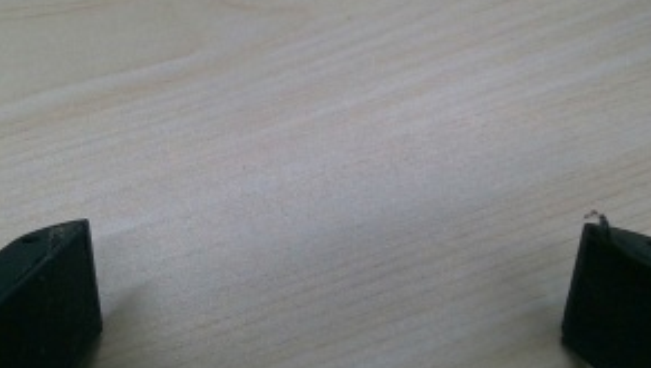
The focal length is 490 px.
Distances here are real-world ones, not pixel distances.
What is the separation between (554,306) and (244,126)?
8.2 centimetres

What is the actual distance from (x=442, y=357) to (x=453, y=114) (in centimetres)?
6.1

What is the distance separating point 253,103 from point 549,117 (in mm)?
75

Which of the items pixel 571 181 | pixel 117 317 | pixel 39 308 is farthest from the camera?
pixel 571 181

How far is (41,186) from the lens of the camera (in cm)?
11.1

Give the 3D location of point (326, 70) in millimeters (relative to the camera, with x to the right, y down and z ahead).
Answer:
(0, -30, 132)

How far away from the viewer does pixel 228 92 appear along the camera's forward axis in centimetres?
12.7

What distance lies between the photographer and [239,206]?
111mm

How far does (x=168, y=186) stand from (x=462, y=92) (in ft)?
0.258

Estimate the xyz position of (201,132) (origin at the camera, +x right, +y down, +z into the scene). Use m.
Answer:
(-0.031, -0.013, 0.120)

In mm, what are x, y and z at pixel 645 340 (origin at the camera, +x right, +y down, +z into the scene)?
(47, 23, 74)

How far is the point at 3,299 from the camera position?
0.059 m

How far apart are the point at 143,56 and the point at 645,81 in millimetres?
134

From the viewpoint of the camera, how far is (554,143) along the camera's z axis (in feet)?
0.407

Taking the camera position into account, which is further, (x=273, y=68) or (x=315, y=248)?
(x=273, y=68)

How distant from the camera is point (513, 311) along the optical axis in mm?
103

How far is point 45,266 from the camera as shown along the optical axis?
0.222 ft

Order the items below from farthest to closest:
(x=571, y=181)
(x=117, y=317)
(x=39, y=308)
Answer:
(x=571, y=181), (x=117, y=317), (x=39, y=308)

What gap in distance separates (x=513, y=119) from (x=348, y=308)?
6.5 cm

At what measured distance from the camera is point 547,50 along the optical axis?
13.9 cm

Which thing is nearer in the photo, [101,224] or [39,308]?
[39,308]

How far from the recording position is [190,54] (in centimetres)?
13.2

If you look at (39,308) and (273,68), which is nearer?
(39,308)
